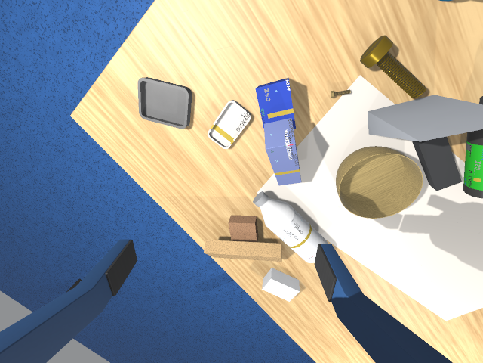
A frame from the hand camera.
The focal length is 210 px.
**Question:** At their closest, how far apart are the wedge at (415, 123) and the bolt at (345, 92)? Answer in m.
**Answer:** 0.044

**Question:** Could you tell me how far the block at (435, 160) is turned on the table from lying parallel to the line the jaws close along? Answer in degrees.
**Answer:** 54

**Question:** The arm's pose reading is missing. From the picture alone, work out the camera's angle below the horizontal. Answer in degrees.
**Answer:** 60

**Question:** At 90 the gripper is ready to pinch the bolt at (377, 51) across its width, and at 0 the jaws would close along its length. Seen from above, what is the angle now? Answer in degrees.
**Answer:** 35

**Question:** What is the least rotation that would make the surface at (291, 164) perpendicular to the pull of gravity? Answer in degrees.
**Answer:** 34

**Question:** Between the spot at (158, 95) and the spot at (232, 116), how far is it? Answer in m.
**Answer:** 0.140

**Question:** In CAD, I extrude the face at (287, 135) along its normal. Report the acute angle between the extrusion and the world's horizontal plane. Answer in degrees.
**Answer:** 34

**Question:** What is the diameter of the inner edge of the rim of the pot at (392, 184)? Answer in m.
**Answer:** 0.121

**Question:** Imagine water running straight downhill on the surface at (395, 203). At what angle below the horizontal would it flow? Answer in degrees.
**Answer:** 86

